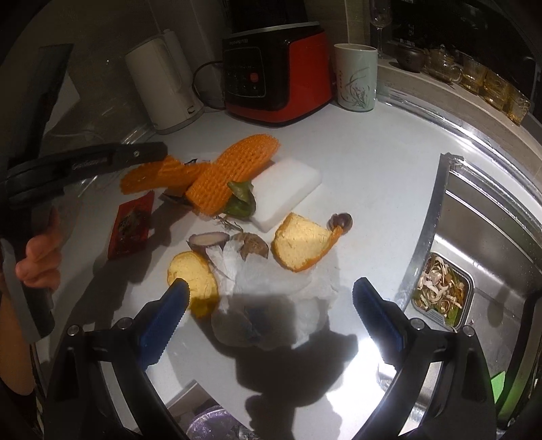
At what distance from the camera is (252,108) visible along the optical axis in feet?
1.149

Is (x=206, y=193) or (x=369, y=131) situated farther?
(x=369, y=131)

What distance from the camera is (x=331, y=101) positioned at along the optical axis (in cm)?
39.1

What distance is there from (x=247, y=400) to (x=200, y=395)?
0.049 meters

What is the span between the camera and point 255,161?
0.811 ft

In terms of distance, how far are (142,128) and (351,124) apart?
0.561 meters

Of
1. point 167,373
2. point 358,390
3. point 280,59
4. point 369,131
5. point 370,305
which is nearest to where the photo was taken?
point 370,305

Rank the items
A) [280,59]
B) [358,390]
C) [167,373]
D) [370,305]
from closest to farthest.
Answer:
1. [370,305]
2. [358,390]
3. [167,373]
4. [280,59]

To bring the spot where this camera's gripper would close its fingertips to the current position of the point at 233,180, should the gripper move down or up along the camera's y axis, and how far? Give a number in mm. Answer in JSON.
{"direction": "up", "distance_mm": 87}

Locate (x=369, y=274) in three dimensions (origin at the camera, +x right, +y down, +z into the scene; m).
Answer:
(0.100, 0.052, 0.191)

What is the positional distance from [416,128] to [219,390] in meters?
0.511

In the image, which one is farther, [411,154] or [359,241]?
[411,154]

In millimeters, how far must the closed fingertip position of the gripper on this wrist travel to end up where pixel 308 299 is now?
78

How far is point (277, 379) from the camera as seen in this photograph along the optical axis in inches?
5.97

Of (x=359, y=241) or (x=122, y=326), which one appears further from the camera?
(x=359, y=241)

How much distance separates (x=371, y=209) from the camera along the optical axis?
23.2cm

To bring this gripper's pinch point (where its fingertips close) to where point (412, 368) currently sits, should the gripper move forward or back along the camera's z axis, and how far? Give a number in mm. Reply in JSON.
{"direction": "back", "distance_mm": 83}

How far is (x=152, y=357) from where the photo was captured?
6.5 cm

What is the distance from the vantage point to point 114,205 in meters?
0.339

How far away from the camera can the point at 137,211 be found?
30.8 centimetres

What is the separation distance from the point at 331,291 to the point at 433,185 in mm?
219

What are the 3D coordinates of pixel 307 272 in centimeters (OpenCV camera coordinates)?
(3.7, 5.0, 20.5)

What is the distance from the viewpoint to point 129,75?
364mm

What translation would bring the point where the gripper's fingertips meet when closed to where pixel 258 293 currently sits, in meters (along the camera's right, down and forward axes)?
(-0.011, 0.022, 0.038)

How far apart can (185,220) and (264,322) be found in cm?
18.5

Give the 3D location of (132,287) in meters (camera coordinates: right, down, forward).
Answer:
(-0.186, 0.087, 0.229)

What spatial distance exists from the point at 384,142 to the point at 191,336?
1.281 ft
